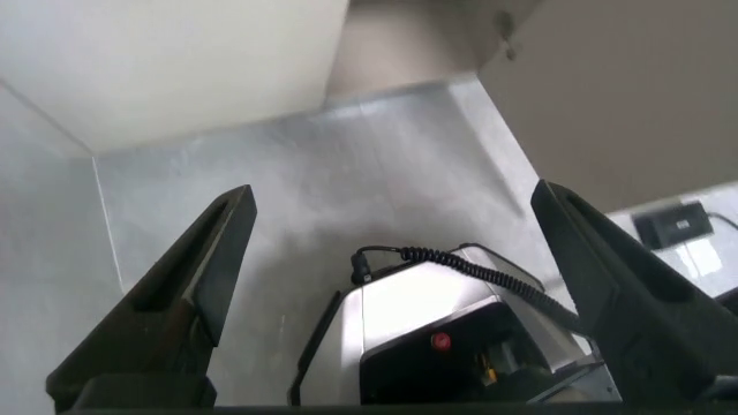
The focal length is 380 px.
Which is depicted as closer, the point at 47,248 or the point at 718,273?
the point at 47,248

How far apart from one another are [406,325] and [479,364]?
131 mm

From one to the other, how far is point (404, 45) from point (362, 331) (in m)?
0.60

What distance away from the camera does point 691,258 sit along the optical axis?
1.03 meters

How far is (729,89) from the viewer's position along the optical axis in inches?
18.74

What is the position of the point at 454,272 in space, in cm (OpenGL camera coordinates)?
(13.5, -9.2, -58.0)

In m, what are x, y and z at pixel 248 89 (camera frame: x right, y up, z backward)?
(-0.188, 0.196, -0.592)

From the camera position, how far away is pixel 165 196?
2.410 feet

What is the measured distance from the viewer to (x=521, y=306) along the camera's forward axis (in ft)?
1.93

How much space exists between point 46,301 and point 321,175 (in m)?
0.52

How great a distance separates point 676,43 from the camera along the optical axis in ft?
1.66

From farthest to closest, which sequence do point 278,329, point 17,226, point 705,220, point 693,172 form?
point 705,220 → point 278,329 → point 693,172 → point 17,226

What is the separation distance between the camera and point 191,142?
2.527 ft

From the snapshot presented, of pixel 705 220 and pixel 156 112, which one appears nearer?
pixel 156 112

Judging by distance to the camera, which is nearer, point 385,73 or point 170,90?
point 170,90

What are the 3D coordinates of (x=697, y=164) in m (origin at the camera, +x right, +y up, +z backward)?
(0.484, 0.072, -0.543)

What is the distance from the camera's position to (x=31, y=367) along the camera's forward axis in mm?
378

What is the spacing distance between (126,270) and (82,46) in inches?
17.32

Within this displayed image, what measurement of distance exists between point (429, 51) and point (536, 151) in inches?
12.61

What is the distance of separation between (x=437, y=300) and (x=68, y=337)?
1.611ft

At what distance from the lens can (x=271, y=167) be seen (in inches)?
31.61

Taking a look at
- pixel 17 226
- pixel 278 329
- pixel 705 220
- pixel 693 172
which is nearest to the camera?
pixel 17 226

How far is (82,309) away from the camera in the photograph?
51.2 cm
